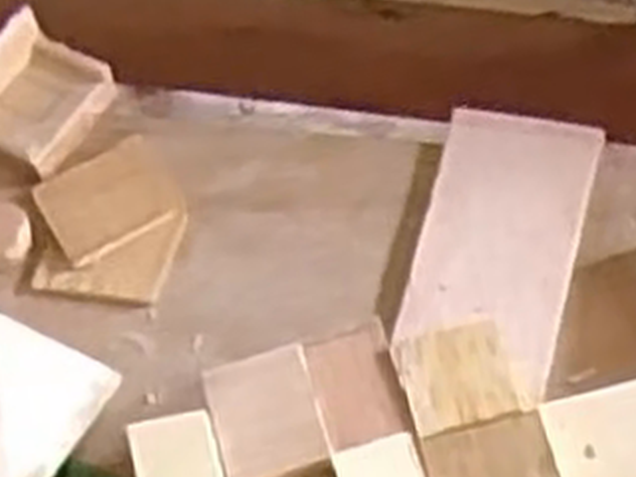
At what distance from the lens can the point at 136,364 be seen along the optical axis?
0.750m

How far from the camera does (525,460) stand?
64.4 cm

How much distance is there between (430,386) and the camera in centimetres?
67.3

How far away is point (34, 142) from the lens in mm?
818

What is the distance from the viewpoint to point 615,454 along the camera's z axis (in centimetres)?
67.2

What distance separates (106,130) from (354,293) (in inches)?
7.25

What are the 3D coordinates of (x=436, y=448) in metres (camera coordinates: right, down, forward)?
(0.054, 0.096, 0.651)

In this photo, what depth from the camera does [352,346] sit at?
0.698 metres

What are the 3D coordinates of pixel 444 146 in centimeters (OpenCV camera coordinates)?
(7.1, -5.2, 79.2)

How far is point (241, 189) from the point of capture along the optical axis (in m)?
0.804

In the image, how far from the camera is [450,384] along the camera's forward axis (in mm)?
670

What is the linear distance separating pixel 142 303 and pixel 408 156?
0.168 meters

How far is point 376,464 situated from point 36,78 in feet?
1.090

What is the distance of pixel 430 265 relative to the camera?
0.755 metres

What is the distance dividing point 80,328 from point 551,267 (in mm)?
251

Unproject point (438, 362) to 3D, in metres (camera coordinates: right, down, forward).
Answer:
(0.058, 0.059, 0.679)

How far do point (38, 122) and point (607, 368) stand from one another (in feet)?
1.150
